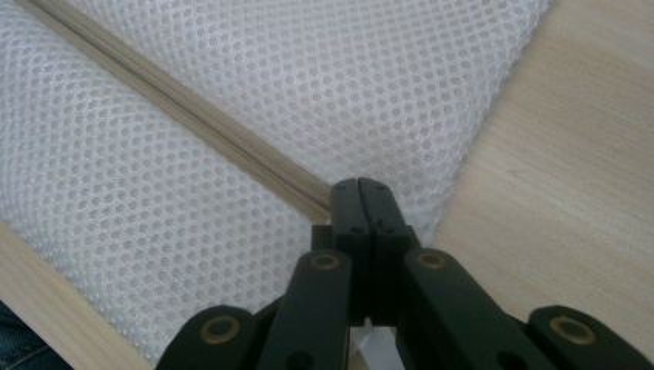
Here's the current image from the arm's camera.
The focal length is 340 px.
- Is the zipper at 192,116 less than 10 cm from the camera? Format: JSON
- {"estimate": false}
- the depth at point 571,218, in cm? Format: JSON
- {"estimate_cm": 10.5}
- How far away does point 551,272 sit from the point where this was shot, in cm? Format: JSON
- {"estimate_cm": 10.5}
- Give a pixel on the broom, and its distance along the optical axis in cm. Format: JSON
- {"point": null, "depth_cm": null}
